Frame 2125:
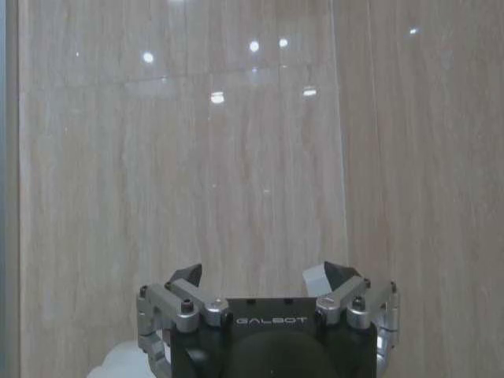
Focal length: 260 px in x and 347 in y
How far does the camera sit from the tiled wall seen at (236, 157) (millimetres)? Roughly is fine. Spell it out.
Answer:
Eight hundred three millimetres
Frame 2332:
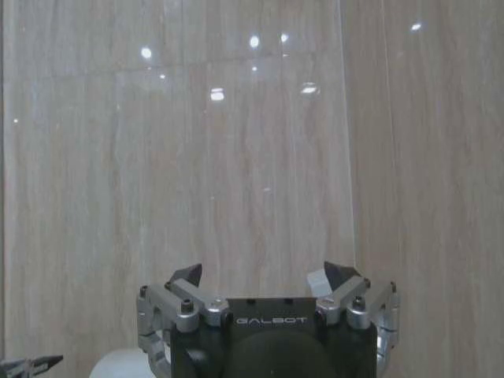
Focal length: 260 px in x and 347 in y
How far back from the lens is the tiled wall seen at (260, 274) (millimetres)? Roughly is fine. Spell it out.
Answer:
Seven hundred eighteen millimetres
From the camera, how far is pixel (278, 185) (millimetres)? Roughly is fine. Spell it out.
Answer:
Seven hundred thirty-eight millimetres
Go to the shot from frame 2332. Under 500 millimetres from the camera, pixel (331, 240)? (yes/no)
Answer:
No
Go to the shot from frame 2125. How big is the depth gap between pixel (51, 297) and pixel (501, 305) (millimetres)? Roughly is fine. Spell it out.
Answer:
Five hundred one millimetres
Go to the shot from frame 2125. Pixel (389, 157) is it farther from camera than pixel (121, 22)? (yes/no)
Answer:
No
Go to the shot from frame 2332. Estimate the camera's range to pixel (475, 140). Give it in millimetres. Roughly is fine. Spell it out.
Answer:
Three hundred fifteen millimetres
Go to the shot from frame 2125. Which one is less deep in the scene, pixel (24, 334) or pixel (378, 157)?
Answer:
Pixel (378, 157)
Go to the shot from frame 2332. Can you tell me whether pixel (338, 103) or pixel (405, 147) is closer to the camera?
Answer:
Pixel (405, 147)
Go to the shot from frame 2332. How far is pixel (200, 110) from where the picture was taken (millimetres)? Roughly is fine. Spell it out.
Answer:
Seven hundred seventy millimetres
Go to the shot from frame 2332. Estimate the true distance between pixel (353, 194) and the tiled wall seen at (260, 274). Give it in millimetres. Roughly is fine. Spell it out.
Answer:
Three hundred thirteen millimetres
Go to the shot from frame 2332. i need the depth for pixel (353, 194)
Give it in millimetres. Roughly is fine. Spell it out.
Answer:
Seven hundred eight millimetres
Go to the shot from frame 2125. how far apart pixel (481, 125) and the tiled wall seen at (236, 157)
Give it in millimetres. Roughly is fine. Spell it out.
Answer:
Six hundred two millimetres
